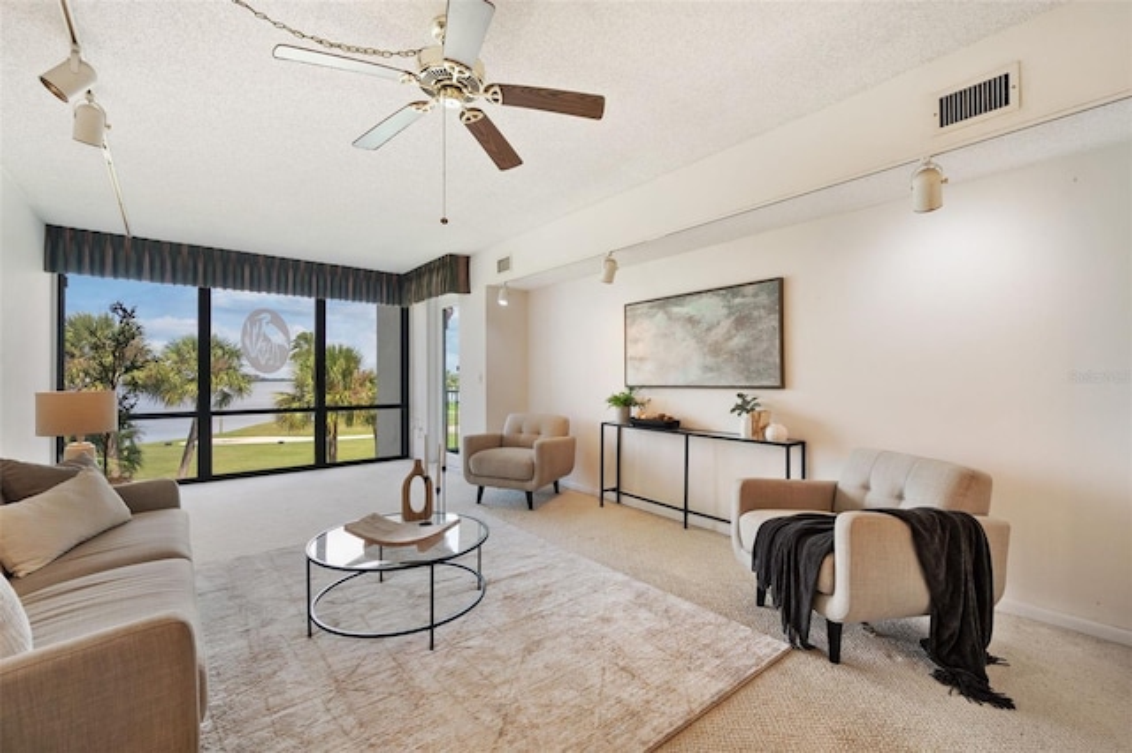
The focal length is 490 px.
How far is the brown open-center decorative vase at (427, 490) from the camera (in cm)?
271.9
